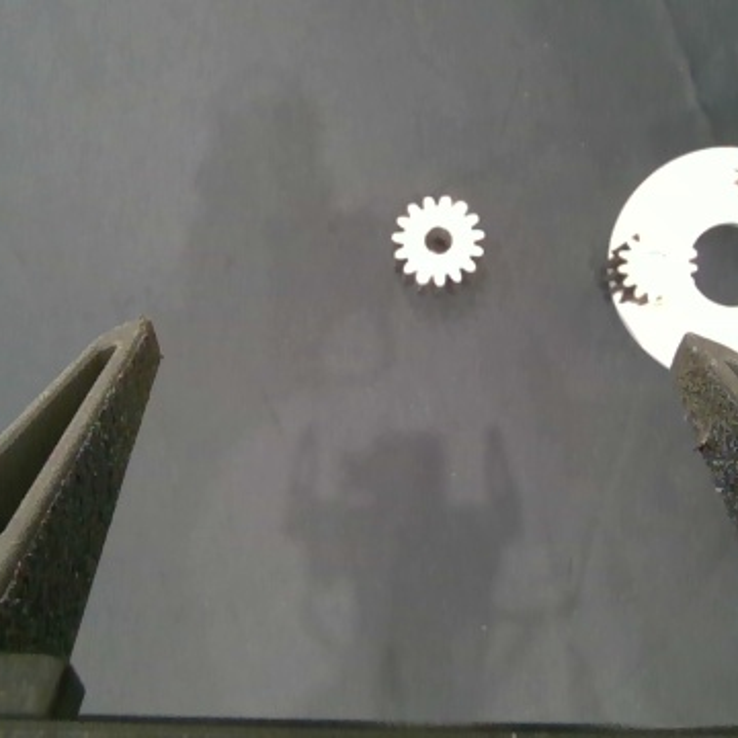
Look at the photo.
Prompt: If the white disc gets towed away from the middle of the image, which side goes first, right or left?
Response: right

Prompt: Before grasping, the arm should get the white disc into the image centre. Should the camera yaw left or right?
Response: right

